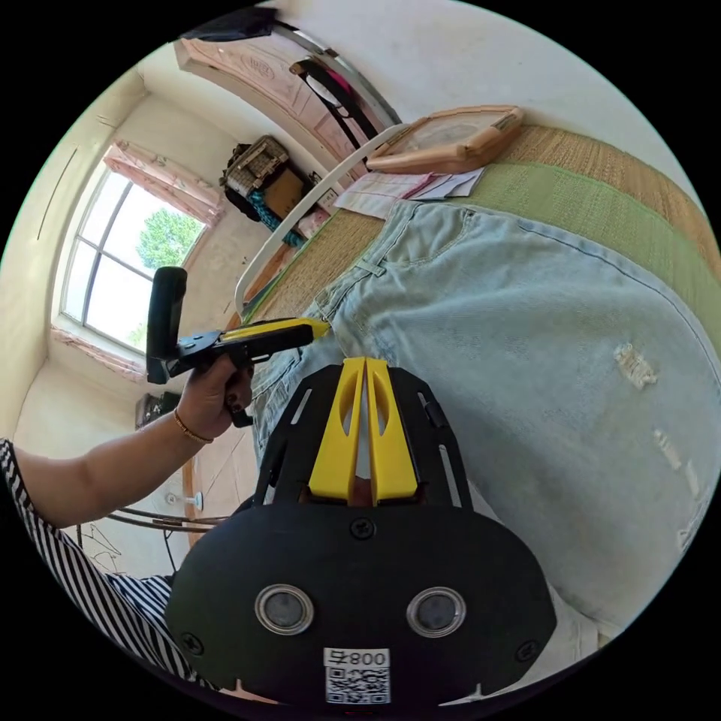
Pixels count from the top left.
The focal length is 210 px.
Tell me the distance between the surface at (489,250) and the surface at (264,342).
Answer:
25cm
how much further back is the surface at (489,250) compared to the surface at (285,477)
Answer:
12cm
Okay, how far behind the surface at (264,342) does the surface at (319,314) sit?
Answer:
12cm
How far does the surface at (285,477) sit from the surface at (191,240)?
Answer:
280cm
